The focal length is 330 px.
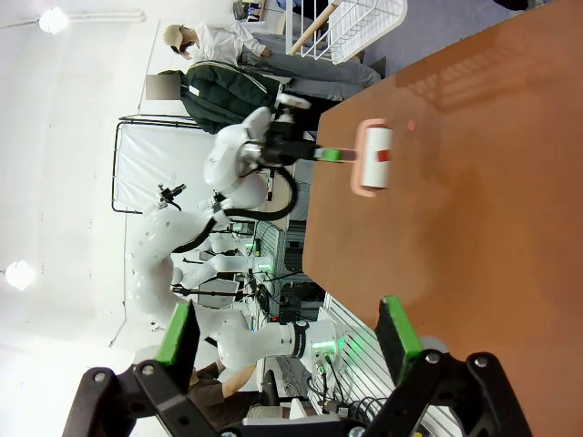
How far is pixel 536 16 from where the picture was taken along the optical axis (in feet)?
1.037

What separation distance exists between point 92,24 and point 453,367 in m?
3.895

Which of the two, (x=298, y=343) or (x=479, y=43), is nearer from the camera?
(x=479, y=43)

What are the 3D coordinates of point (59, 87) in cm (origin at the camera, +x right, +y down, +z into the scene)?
(-236.2, -139.4, 255.0)

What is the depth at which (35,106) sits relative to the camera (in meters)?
2.497

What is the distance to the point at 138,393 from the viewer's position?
0.293 ft

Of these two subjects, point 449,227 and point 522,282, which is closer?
point 522,282

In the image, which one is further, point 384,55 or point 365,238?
point 384,55

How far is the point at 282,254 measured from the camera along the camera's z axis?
1.897 metres

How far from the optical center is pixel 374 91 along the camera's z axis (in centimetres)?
87.7

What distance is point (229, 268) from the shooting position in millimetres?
2264

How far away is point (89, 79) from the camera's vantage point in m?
2.634

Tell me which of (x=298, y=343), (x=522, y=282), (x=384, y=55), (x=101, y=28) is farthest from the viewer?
(x=101, y=28)

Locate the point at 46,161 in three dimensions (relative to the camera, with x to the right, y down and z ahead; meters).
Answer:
(-2.471, -0.637, 2.618)

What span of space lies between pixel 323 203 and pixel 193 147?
2093mm

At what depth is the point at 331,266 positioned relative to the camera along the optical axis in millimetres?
1071

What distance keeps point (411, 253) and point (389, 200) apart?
160 millimetres

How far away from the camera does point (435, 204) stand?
0.576 meters

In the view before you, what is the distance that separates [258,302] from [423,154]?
1.770 metres

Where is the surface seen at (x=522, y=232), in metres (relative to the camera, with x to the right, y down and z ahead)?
(0.312, 0.010, 0.372)

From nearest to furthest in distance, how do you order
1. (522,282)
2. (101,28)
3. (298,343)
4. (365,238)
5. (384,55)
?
1. (522,282)
2. (365,238)
3. (298,343)
4. (384,55)
5. (101,28)

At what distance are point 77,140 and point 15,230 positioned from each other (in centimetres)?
120.3

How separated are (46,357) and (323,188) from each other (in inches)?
125.87
